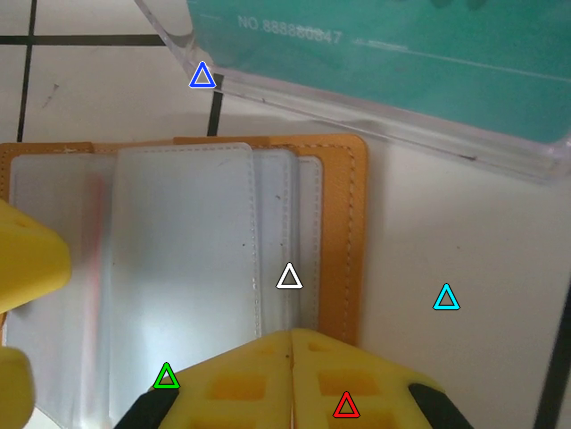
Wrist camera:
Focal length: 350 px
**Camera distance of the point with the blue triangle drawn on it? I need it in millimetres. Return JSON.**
{"value_mm": 110}

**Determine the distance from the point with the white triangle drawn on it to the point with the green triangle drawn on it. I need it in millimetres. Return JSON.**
{"value_mm": 49}

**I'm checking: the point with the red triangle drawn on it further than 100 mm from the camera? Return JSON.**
{"value": false}

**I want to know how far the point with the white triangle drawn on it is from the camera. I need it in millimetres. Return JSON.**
{"value_mm": 89}

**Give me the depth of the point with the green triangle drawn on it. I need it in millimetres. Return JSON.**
{"value_mm": 102}

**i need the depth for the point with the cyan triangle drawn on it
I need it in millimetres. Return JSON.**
{"value_mm": 84}

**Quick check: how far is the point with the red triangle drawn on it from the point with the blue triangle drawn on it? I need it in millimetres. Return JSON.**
{"value_mm": 98}

